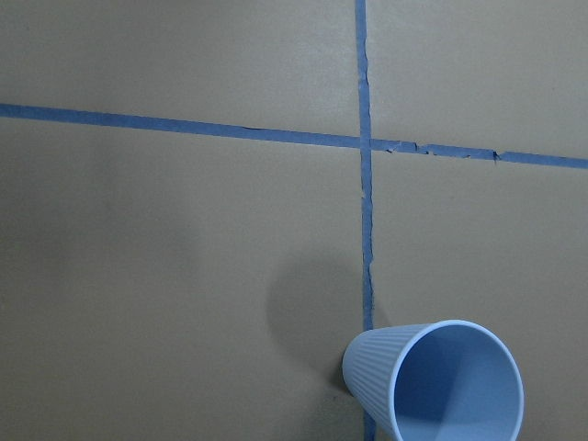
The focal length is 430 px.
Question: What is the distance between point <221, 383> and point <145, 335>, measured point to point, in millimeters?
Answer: Estimated: 63 millimeters.

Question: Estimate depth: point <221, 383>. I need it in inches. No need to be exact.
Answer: About 12 inches.

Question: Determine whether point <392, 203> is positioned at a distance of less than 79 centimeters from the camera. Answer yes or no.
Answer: Yes.

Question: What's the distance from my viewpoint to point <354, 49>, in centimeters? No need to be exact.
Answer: Estimated at 37 centimeters.

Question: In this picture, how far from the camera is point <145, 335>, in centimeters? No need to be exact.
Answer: I'd say 30 centimeters.

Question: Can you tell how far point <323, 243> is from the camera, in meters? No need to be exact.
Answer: 0.34 meters or so.

